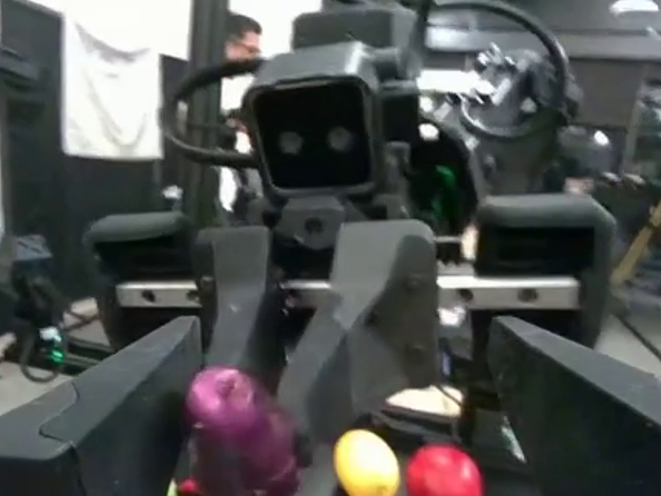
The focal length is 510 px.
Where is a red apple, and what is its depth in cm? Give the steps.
Position in the image: (444, 484)
Endpoints: (405, 485), (483, 485)
Size in pixels = 483 − 405 = 78 px
True size ≈ 6.9 cm
Distance = focal length × true size / size in pixels = 510 × 6.9 / 78 = 45.1 cm
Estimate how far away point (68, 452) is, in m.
0.058
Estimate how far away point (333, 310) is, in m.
0.137
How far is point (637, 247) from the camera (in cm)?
383.2
